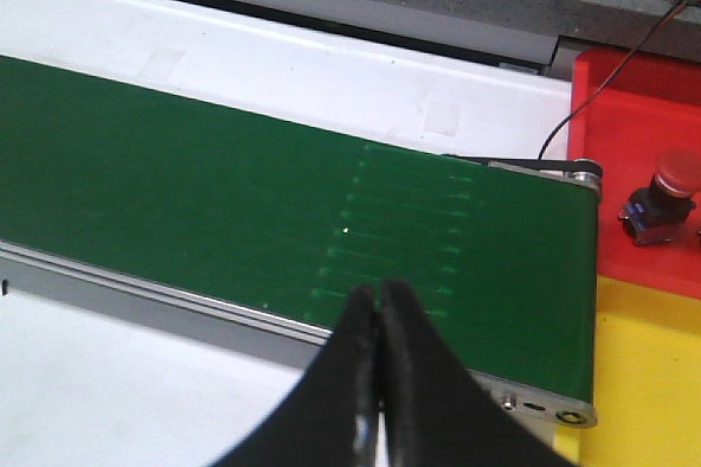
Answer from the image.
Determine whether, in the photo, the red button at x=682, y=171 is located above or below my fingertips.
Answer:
The red button at x=682, y=171 appears above the fingertips in the photo.
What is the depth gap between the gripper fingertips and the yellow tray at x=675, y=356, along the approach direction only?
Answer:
The yellow tray: 0.222m.
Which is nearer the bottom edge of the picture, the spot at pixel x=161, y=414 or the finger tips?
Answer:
The spot at pixel x=161, y=414 is nearer the bottom of the picture than the finger tips.
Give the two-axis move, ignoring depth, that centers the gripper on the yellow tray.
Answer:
Approximately 0.199m right and 0.183m down.
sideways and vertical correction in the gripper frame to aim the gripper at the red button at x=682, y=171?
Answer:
Shift 0.210m right and 0.070m down.
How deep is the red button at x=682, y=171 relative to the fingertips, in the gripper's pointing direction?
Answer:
I'd say 0.275m.
